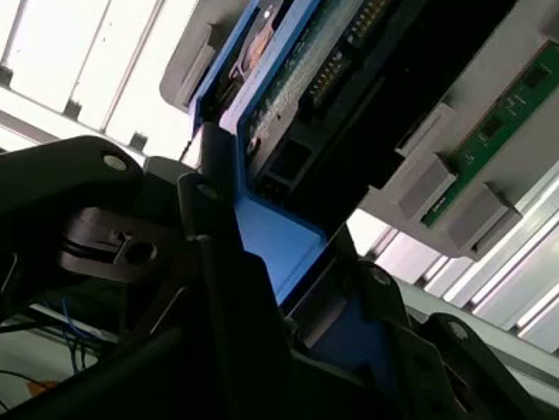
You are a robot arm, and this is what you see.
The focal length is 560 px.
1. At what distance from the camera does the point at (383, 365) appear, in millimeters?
95 millimeters
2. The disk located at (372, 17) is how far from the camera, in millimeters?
111 millimeters
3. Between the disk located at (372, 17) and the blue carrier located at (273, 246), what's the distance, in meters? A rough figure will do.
0.05 meters
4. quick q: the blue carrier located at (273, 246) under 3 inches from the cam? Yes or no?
No
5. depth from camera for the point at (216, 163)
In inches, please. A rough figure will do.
5 inches
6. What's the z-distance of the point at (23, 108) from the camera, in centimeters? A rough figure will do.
30 centimeters
